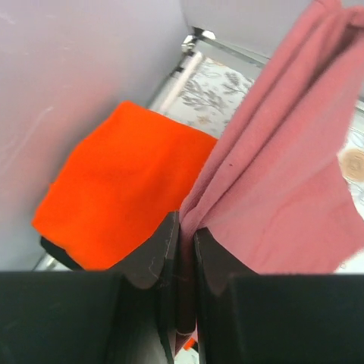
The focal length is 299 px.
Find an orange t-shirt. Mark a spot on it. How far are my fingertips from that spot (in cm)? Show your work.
Where the fingertips would meet: at (184, 220), depth ≈ 14.9 cm
Orange t-shirt: at (125, 190), depth ≈ 32.7 cm
Ahead = object depth − fingertip depth = 32.7 − 14.9 = 17.8 cm
Right of the fingertips ≈ -6.7 cm
Down from the fingertips ≈ -1.2 cm
Total distance = √(ahead² + right² + down²) = √(17.8² + (-6.7)² + (-1.2)²) = 19.1 cm
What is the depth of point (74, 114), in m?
0.333
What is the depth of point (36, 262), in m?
0.421
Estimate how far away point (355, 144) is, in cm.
35.2
